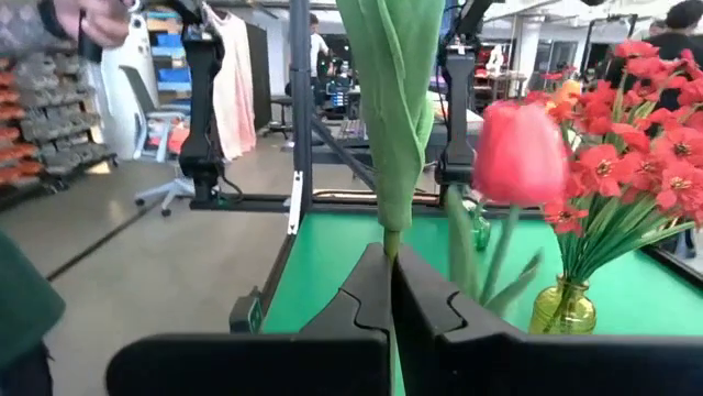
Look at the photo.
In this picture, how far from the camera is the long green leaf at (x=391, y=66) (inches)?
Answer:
Close to 3.5 inches.
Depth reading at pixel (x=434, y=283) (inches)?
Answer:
Estimated at 3.1 inches.
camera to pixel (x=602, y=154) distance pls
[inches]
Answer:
10.1 inches or so.
